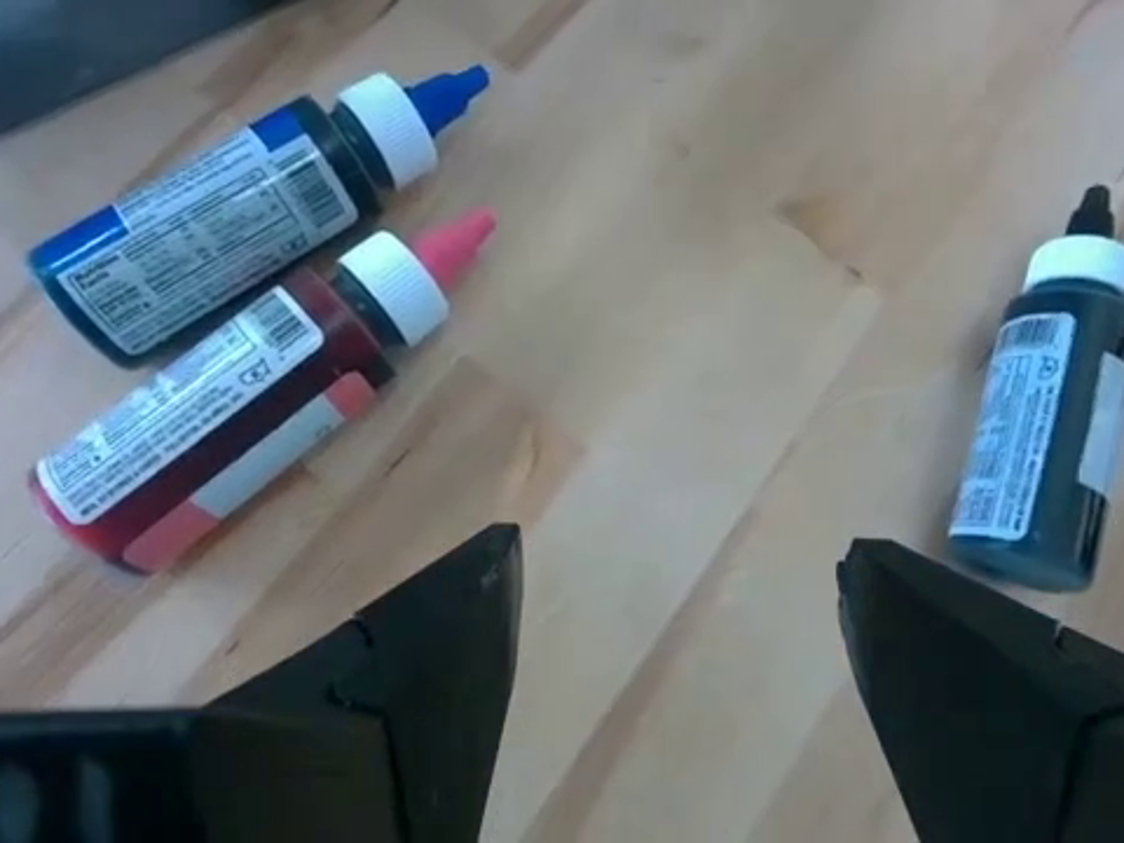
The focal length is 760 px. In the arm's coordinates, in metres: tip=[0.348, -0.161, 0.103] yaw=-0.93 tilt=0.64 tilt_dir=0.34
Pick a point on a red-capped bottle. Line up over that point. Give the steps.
Red-capped bottle: at (247, 385)
Going straight down, the gripper lands at: (583, 591)
Error right in the image ≈ -0.080 m
Error up in the image ≈ 0.043 m
Image right, in the arm's axes = (cos(yaw), sin(yaw)) = (cos(-0.93), sin(-0.93)) = (0.598, -0.802)
Image up, in the arm's axes = (-sin(yaw), cos(yaw)) = (0.802, 0.598)
Move = error right × image right + error up × image up = -0.080 × (0.598, -0.802) + 0.043 × (0.802, 0.598) = (-0.013, 0.090) m
New position = tip + move = (0.348, -0.161) + (-0.013, 0.090) = (0.335, -0.071) m
Length of the move = √((-0.013)² + 0.090²) = 0.091 m
Lined up to begin with (within 0.02 m)? 0.091 ≥ 0.02, so no
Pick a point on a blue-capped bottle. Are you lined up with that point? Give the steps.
Blue-capped bottle: at (247, 200)
Going straight down, the gripper lands at: (583, 591)
Error right in the image ≈ -0.085 m
Error up in the image ≈ 0.088 m
Image right, in the arm's axes = (cos(yaw), sin(yaw)) = (cos(-0.93), sin(-0.93)) = (0.598, -0.802)
Image up, in the arm's axes = (-sin(yaw), cos(yaw)) = (0.802, 0.598)
Move = error right × image right + error up × image up = -0.085 × (0.598, -0.802) + 0.088 × (0.802, 0.598) = (0.020, 0.121) m
New position = tip + move = (0.348, -0.161) + (0.020, 0.121) = (0.368, -0.040) m
Length of the move = √(0.020² + 0.121²) = 0.123 m
Lined up (within 0.02 m)? 0.123 ≥ 0.02, so no
